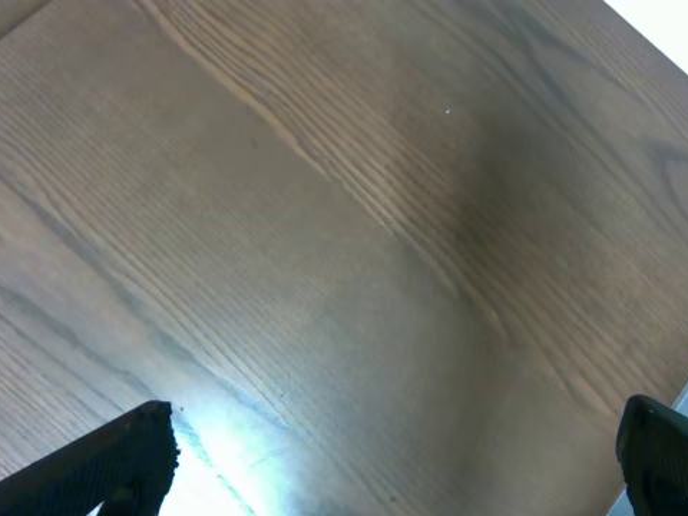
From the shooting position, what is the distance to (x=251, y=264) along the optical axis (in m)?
0.413

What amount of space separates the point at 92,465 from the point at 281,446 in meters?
0.339

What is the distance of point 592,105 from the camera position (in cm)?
45.5

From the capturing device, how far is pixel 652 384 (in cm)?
41.1

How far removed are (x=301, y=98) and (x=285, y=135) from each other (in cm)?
4.0

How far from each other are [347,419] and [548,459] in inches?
7.20

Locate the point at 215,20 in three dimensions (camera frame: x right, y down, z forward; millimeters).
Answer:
(-120, -224, 450)

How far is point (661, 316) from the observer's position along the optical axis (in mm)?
422

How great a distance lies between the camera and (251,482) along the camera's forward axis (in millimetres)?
385

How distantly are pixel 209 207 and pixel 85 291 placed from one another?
12.2cm

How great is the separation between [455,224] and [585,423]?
0.713 feet

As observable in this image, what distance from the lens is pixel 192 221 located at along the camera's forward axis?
1.369ft

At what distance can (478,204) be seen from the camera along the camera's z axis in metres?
0.432

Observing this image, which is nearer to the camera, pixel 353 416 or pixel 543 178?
pixel 353 416

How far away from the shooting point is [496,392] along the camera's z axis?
40.4 centimetres

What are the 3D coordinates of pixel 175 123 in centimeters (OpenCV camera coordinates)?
(-14.9, -12.0, 43.1)

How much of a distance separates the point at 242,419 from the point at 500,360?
229 millimetres

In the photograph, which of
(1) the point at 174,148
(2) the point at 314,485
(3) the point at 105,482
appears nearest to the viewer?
(3) the point at 105,482

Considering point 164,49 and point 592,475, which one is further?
point 164,49

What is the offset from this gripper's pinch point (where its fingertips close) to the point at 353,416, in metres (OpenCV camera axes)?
(0.001, 0.101, 0.301)

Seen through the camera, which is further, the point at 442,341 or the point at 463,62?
the point at 463,62

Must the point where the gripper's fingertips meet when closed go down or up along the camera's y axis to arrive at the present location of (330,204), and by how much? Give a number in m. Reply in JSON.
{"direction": "up", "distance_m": 0.082}

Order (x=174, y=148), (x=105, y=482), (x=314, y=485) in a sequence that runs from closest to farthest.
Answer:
1. (x=105, y=482)
2. (x=314, y=485)
3. (x=174, y=148)

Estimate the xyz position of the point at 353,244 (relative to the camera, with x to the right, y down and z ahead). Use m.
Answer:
(0.009, -0.012, 0.420)

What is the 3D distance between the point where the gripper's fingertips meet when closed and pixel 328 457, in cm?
32.4

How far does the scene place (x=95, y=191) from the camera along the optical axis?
41.8 centimetres

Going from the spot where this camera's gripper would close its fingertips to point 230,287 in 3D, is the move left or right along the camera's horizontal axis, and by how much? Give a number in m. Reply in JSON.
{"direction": "left", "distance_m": 0.104}
